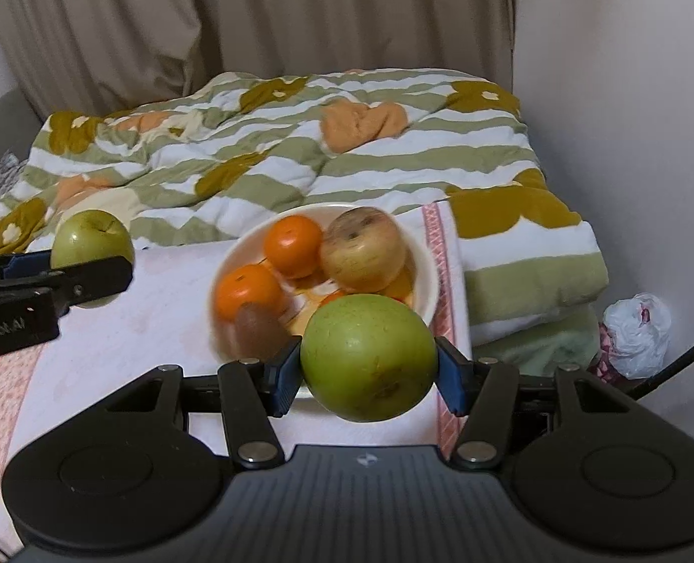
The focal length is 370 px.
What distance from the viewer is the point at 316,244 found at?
320 mm

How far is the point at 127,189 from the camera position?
0.786m

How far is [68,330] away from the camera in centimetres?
35.1

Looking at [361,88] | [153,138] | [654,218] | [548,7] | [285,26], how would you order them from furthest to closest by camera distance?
[285,26], [361,88], [153,138], [548,7], [654,218]

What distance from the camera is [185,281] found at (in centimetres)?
37.2

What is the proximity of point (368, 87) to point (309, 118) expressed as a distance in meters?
0.292

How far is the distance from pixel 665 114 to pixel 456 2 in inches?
37.14

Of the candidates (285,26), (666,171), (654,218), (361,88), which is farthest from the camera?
(285,26)

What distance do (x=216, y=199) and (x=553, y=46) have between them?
914 mm

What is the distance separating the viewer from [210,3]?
99.3 cm

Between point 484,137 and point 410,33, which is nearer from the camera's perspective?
point 484,137

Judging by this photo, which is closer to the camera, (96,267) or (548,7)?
(96,267)

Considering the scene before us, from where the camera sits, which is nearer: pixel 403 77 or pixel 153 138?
pixel 153 138

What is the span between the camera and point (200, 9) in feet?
3.298

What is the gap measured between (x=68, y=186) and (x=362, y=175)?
88.0cm

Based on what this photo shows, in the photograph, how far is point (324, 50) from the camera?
3.926 ft

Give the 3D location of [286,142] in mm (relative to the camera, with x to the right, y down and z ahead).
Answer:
(-136, -306, 778)

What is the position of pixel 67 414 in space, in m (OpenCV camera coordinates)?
(-0.283, 0.140, 0.282)

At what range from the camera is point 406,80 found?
1021mm

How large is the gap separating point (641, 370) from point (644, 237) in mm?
249

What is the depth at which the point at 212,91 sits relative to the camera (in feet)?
3.693

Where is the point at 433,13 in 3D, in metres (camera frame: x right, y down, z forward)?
(0.302, -0.960, 1.064)

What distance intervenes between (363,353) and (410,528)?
0.069m
